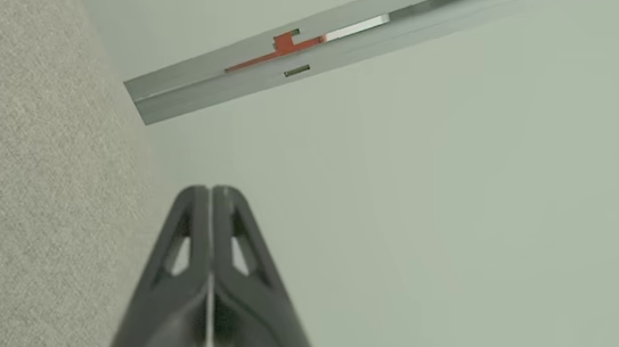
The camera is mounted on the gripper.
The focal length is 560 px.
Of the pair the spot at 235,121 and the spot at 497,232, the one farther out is the spot at 497,232.
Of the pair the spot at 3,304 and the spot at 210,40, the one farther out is the spot at 210,40.
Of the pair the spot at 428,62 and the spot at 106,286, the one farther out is the spot at 428,62.
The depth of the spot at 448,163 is 34.1 inches.
